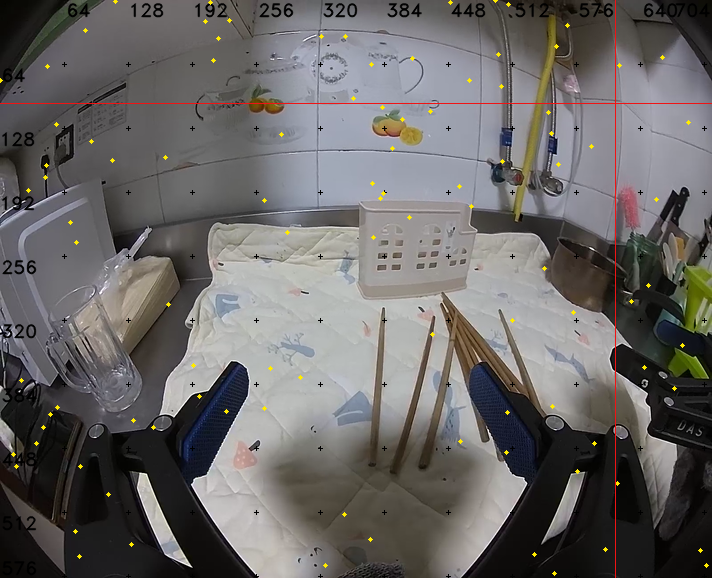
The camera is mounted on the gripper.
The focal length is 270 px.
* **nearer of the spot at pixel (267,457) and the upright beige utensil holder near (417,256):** spot at pixel (267,457)
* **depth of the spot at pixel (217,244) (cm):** 45.2
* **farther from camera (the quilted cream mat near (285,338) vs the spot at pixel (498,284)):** spot at pixel (498,284)
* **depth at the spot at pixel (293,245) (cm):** 47.7
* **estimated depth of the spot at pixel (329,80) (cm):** 38.6
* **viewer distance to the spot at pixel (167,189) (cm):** 42.4
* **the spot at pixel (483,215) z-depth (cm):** 53.9
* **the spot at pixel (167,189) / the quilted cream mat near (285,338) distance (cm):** 39.6
